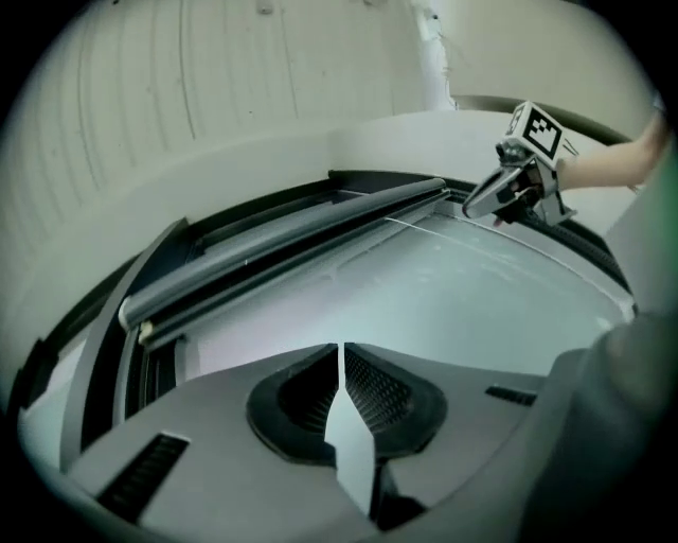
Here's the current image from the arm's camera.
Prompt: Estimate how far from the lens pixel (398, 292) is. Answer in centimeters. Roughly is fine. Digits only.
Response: 25

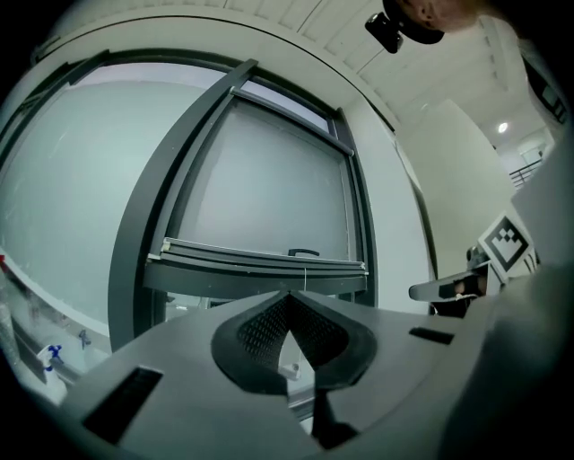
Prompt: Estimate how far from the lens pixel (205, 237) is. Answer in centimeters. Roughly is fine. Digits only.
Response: 39

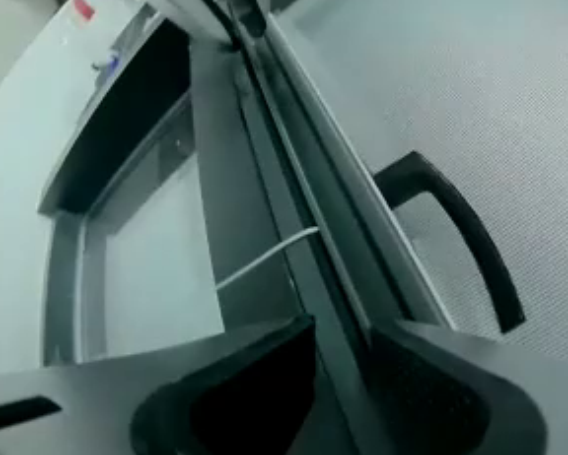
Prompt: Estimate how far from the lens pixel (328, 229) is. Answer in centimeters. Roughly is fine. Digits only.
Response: 16

